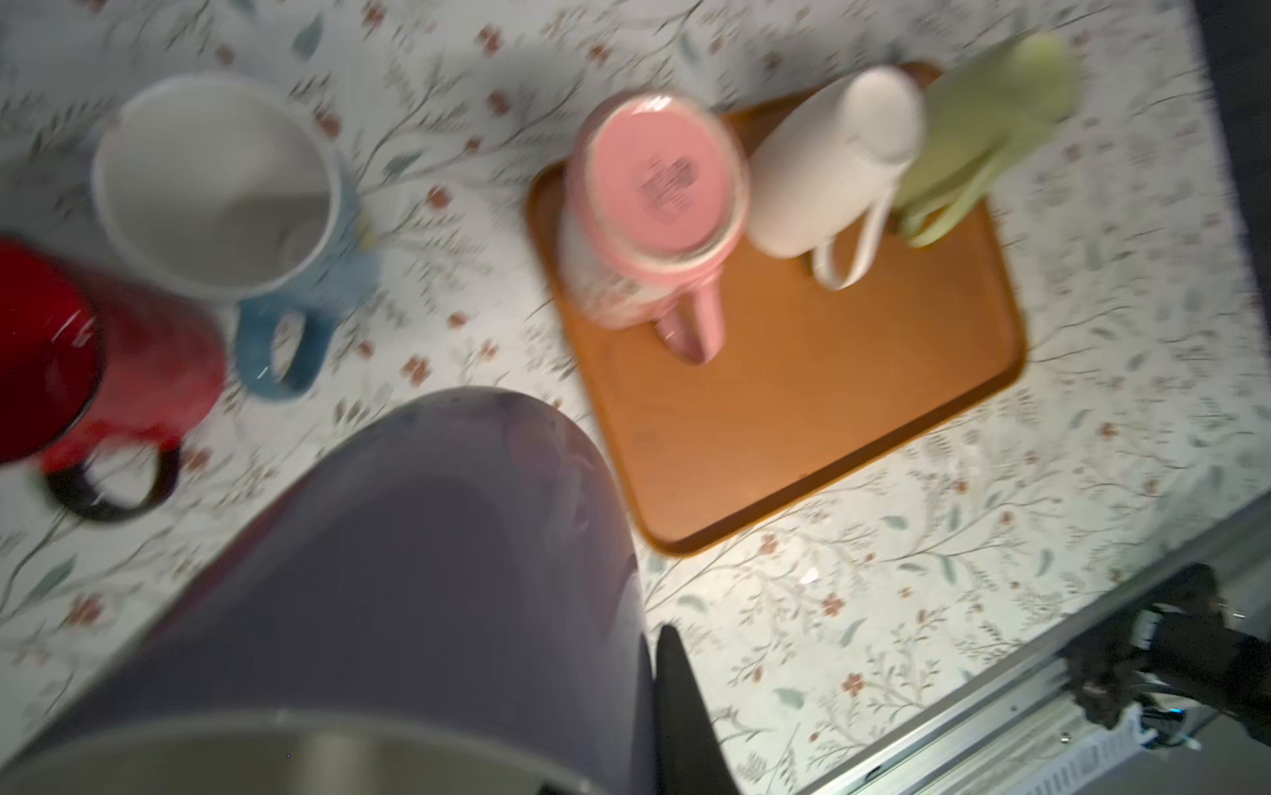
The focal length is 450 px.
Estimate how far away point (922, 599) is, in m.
0.372
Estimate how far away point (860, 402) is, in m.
0.358
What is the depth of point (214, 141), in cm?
19.6
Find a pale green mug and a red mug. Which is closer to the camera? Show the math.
Pale green mug: pixel (1003, 101), depth ≈ 27.3 cm
Red mug: pixel (112, 357), depth ≈ 18.2 cm
Compare the depths: 18.2 < 27.3
Closer to the camera: red mug
